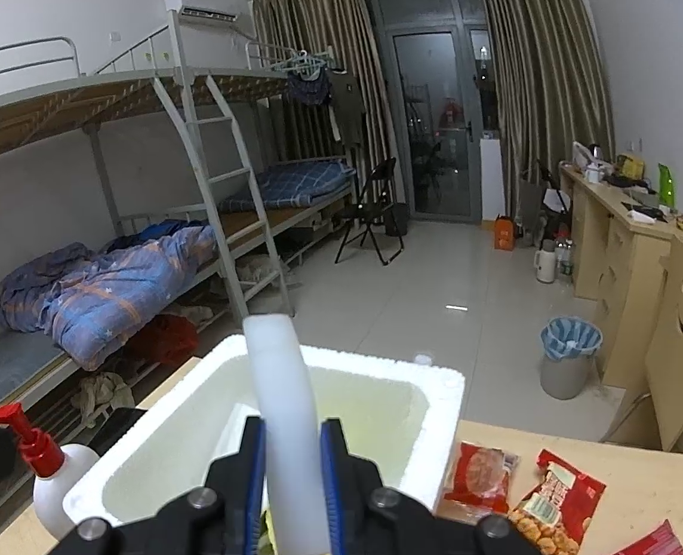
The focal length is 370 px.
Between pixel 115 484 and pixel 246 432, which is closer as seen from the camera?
pixel 246 432

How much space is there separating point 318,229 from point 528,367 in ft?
6.91

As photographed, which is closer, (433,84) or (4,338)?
(4,338)

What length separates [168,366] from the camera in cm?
168.6

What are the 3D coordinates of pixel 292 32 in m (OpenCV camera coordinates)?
(-0.402, -2.597, 3.196)

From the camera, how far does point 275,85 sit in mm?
2677

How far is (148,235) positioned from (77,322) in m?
0.90

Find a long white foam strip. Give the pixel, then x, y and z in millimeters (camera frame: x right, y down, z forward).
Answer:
(285, 405), at (-19, 45, 122)

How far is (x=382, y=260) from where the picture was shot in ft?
9.09

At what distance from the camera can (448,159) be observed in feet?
11.08

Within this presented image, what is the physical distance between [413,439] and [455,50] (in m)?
3.67

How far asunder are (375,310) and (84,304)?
1.53 metres

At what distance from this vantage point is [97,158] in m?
1.99

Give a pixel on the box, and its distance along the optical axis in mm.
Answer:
(148, 465), 172 mm

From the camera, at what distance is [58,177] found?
1.74m

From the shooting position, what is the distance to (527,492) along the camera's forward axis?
268mm

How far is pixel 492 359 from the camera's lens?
1615 millimetres

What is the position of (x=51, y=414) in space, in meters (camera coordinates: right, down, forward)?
(-1.366, 0.605, 1.241)
